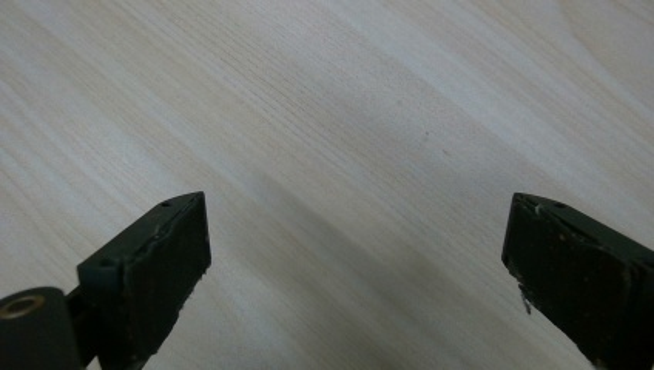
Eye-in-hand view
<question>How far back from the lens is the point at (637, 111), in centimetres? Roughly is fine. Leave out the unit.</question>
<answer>13</answer>
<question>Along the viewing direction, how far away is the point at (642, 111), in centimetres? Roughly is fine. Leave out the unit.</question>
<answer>13</answer>
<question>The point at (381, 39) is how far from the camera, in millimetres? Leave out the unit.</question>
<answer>137</answer>
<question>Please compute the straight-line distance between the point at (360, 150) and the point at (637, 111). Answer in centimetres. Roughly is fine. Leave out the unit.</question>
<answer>11</answer>
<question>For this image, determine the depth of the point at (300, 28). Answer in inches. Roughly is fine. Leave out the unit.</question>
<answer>5</answer>
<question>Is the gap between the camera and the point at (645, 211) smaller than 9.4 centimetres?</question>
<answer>No</answer>
